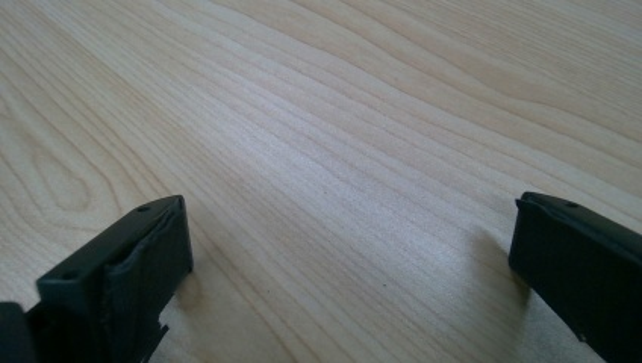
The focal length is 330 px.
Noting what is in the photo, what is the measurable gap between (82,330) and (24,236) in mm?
75

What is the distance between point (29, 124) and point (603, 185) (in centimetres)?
20.8

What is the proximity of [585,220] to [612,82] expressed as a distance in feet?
0.342

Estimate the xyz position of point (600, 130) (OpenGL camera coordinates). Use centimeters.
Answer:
(10.6, 1.9, -12.4)

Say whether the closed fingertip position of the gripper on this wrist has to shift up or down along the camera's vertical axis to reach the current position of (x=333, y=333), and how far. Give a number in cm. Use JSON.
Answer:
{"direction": "down", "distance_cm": 3.6}

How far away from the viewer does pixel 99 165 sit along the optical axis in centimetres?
11.4

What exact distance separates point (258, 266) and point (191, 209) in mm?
30

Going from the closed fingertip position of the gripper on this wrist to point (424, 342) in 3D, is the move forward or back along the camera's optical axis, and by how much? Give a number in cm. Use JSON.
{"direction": "back", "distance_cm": 2.1}

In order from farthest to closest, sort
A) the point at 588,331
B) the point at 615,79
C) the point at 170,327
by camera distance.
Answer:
1. the point at 615,79
2. the point at 170,327
3. the point at 588,331

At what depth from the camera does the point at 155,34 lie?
5.63 inches

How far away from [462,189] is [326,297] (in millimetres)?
58

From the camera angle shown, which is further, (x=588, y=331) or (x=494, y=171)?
(x=494, y=171)

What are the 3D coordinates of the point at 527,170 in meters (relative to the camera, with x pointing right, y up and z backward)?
(0.073, 0.004, -0.116)

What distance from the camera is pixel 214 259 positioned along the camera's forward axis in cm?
10.1

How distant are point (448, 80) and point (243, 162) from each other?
0.088 meters

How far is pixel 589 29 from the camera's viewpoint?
0.483 feet

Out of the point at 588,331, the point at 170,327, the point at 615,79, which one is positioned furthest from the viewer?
the point at 615,79

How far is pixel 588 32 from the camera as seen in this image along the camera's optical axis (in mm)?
147

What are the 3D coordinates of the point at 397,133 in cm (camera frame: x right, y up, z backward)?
(2.8, 1.8, -12.2)

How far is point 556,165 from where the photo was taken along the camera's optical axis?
11.7cm

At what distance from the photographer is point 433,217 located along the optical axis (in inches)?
4.24

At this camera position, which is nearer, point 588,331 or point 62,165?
point 588,331

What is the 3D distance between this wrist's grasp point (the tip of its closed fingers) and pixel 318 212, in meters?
0.011

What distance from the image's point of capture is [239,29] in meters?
0.145

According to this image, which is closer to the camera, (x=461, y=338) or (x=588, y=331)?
(x=588, y=331)

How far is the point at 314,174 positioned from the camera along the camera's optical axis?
114 millimetres

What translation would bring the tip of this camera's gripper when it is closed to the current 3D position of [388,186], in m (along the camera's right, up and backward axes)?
(0.014, 0.005, 0.000)
